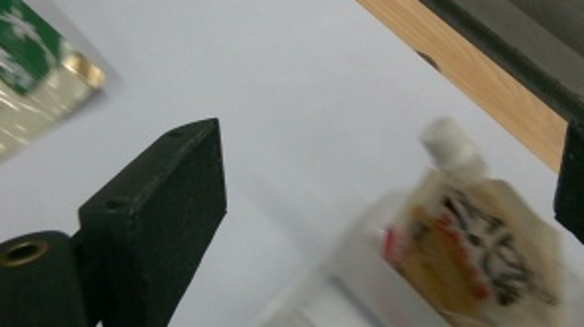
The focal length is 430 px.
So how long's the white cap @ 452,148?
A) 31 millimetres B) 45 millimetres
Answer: A
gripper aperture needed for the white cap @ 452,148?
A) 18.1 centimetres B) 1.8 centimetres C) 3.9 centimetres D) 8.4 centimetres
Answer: B
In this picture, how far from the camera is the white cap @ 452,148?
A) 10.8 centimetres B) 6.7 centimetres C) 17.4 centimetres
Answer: C
